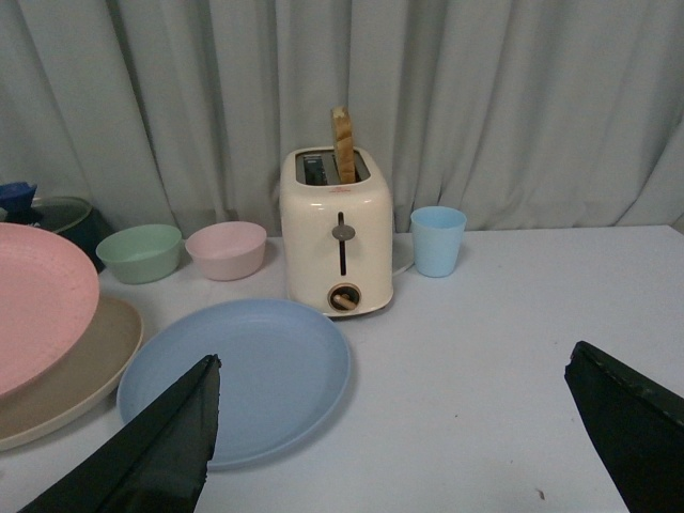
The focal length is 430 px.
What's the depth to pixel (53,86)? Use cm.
56.1 centimeters from the camera.
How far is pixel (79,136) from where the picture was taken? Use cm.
Its depth is about 60.3 centimeters.
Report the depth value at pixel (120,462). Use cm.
Roughly 6.7 centimeters from the viewpoint.
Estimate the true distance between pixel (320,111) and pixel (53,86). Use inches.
About 14.0 inches.
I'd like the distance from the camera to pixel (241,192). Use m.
About 0.665 meters.
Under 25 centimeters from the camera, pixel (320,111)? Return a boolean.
False
